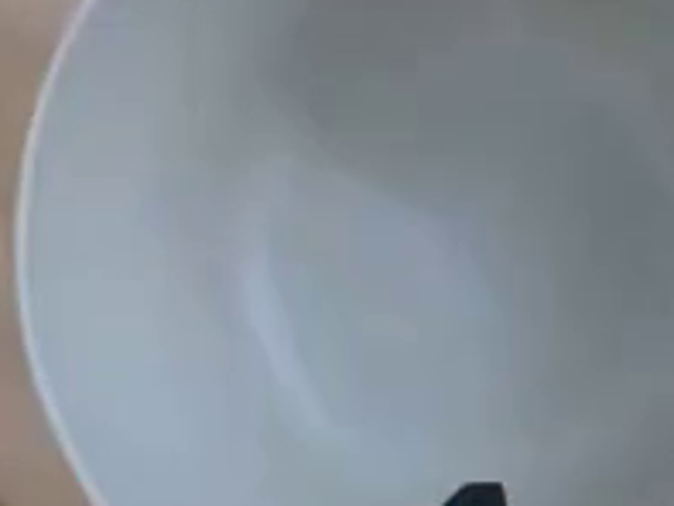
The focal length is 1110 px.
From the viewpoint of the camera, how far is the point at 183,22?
25.5 cm

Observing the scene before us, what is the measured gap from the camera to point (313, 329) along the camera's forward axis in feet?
0.954

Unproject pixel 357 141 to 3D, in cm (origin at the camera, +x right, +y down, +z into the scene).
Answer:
(0.6, -2.8, 29.0)

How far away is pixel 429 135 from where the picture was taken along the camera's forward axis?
0.281 metres

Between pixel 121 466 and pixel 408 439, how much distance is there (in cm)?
7.3

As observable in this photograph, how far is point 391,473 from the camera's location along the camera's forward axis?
278 mm

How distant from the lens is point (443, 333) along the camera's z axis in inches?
10.83

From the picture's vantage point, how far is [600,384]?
0.832 feet

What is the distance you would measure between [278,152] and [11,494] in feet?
0.419

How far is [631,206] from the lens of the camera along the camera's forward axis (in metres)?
0.255

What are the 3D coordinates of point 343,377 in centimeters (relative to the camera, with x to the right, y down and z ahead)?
(0.3, 3.2, 28.6)

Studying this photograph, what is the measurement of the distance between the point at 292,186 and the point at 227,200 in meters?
0.020

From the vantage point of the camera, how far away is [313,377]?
28.9 cm

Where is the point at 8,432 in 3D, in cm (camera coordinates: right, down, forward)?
(-9.3, 5.2, 33.0)

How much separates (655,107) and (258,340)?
0.116 m

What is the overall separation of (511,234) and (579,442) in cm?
5.3

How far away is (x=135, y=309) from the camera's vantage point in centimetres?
26.0
